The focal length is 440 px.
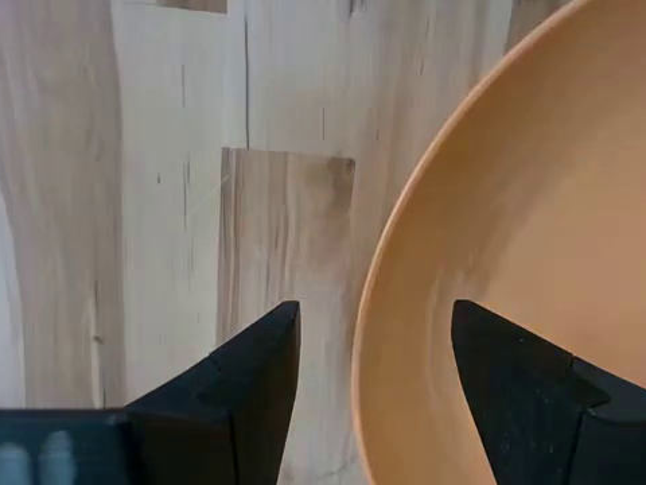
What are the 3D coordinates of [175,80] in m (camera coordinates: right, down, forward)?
(-0.047, -0.052, 0.142)

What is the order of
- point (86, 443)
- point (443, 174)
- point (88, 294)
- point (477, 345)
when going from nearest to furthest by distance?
1. point (86, 443)
2. point (477, 345)
3. point (443, 174)
4. point (88, 294)

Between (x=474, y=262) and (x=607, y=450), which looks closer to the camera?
(x=607, y=450)

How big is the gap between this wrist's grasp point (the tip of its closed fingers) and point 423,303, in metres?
0.049

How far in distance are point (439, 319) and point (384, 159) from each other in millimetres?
61

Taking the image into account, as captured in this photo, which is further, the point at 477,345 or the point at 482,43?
the point at 482,43

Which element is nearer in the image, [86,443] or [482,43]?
[86,443]

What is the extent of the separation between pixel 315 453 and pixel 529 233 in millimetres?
121

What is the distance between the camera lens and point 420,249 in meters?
0.146

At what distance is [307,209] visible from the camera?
0.505 feet

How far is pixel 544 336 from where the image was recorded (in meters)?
0.165

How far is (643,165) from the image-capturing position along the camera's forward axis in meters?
0.148

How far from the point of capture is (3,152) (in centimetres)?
14.6

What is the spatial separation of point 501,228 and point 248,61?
103 mm

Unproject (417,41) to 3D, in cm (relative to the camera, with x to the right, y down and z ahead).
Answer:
(3.1, -6.6, 14.2)

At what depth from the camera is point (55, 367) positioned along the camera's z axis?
16.5 centimetres

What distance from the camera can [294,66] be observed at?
142mm

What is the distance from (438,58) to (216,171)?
0.274ft

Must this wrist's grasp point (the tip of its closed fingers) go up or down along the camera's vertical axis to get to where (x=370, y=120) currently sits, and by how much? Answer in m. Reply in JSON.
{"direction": "up", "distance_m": 0.061}

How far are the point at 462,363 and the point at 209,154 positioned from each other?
0.339 feet

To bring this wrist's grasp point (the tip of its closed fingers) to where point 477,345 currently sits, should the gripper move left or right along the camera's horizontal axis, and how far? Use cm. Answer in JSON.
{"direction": "right", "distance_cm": 1.7}

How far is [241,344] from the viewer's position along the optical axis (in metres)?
0.079

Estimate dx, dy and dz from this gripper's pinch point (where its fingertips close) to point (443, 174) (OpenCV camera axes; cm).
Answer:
(2.4, -4.2, 2.9)

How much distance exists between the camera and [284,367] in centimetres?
8.5

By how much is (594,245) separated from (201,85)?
0.492ft

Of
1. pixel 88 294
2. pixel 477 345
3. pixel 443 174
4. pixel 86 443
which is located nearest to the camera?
pixel 86 443

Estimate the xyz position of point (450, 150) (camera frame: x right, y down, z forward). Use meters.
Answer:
(0.040, -0.029, 0.135)
